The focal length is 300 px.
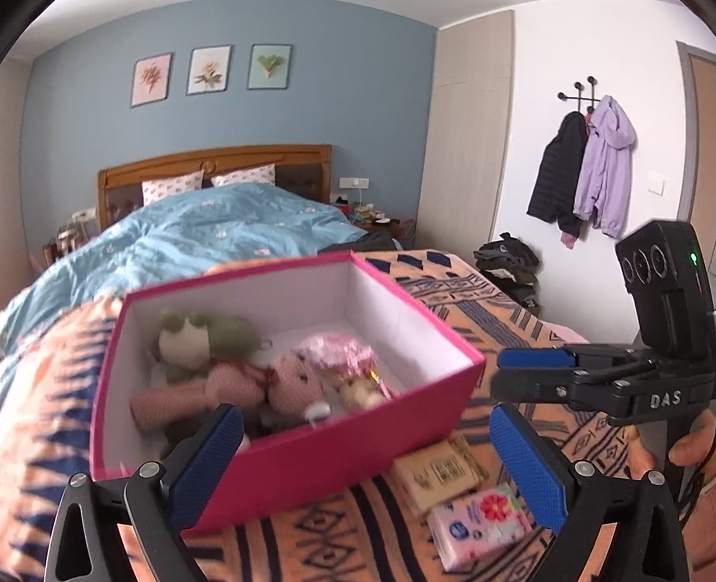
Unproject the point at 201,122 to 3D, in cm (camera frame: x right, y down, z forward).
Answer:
(-109.2, -121.3, 166.1)

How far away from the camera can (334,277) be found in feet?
1.30

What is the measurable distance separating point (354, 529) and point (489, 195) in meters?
2.05

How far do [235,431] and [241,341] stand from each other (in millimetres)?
235

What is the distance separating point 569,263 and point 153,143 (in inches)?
108.45

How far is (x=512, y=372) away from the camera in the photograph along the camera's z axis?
0.14 metres

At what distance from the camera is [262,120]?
5.967 feet

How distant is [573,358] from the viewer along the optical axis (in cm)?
17.0

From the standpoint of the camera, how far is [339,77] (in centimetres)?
185.2

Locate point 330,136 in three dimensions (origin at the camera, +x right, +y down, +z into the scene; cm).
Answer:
(-21.4, -117.4, 205.0)

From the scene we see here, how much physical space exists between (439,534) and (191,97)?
2.42 meters

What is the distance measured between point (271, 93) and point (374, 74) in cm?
81.1

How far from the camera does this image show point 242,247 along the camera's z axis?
1044 mm

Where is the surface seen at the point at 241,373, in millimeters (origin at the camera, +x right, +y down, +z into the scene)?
(-104, 71, 244)

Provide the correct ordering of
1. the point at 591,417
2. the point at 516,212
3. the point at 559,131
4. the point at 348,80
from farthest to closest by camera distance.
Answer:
the point at 348,80, the point at 516,212, the point at 559,131, the point at 591,417

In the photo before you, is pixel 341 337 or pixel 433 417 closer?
pixel 433 417

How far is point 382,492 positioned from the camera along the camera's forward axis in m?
0.21

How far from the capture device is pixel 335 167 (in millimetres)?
2167

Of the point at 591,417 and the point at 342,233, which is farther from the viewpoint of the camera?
the point at 342,233

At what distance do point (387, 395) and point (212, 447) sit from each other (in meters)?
0.20

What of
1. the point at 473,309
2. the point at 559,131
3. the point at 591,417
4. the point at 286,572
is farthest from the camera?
the point at 559,131

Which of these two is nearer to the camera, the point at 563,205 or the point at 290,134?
the point at 563,205

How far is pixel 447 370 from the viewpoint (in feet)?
0.85
